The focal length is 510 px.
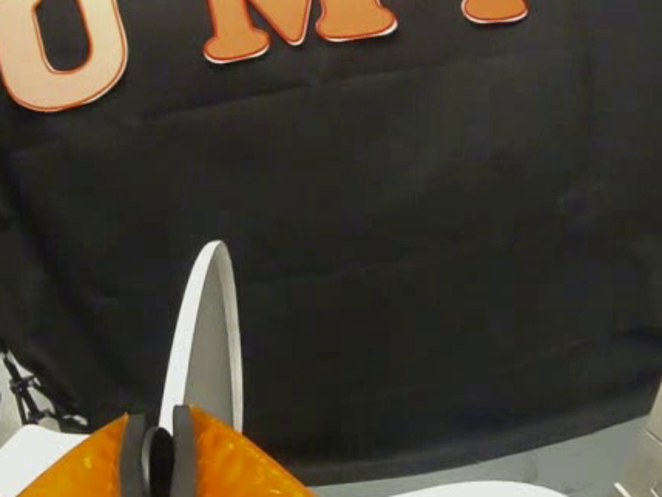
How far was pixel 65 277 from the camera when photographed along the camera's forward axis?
1.158 metres

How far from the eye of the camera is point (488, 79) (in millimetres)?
1003

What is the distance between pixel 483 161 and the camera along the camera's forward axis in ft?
3.454

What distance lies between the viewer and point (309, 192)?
1.050m

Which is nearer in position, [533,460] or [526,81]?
[526,81]

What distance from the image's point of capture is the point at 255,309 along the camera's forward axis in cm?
113.6

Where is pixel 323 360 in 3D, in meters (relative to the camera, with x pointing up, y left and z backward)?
(-0.302, 0.007, -1.185)

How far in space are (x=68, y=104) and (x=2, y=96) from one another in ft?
0.643

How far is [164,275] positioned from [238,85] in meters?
0.520

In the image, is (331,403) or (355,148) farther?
(331,403)

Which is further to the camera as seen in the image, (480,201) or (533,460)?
(533,460)

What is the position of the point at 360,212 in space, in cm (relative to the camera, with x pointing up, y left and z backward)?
(8.6, -6.4, -106.8)

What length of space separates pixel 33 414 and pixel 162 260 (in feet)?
2.383

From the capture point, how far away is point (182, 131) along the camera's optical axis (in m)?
0.995

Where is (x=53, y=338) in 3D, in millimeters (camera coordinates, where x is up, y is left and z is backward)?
(-304, 750, -1231)

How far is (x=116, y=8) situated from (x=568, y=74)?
102.5 cm

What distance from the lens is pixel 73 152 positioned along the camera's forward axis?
100.1 centimetres

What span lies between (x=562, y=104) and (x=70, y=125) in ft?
3.680

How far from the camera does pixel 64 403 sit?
1.301 m

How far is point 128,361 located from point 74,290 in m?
0.263

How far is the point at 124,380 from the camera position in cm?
127.3
